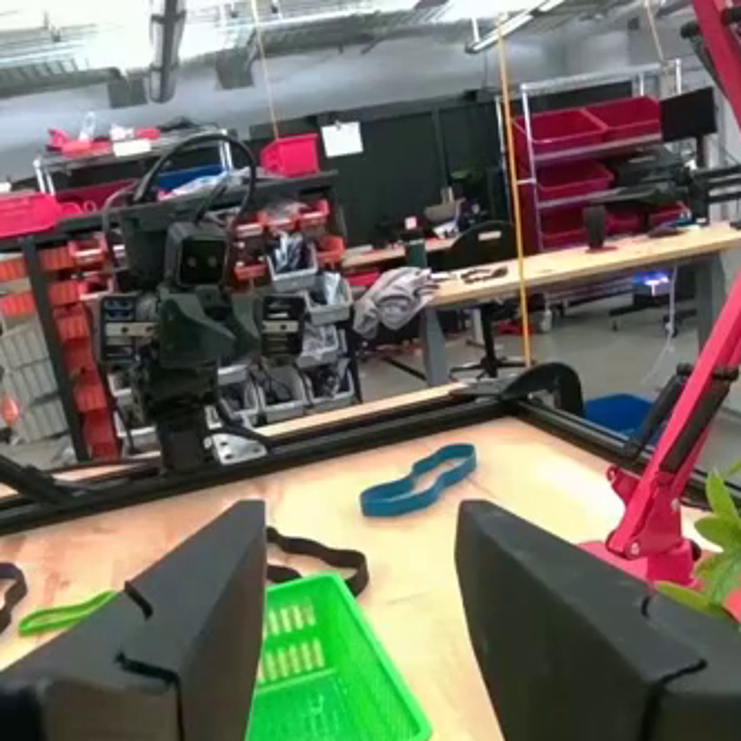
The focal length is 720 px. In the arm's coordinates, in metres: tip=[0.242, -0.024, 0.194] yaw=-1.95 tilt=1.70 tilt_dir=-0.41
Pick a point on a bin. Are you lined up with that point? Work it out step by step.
Bin: pixel (330, 690)
Spot straight below the gripper: below the image
Gap right in the image ≈ -0.026 m
Gap up in the image ≈ 0.251 m
Image right, in the arm's axes = (cos(yaw), sin(yaw)) = (cos(-1.95), sin(-1.95)) = (-0.370, -0.929)
Image up, in the arm's axes = (-sin(yaw), cos(yaw)) = (0.929, -0.370)
Move = gap right · image right + gap up · image up = -0.026 · (-0.370, -0.929) + 0.251 · (0.929, -0.370) = (0.243, -0.069) m
Goal = tip + move = (0.242, -0.024) + (0.243, -0.069) = (0.485, -0.093) m
Length of the move = √(0.243² + (-0.069)²) = 0.253 m
Lined up (within 0.02 m)? 0.253 ≥ 0.02, so no
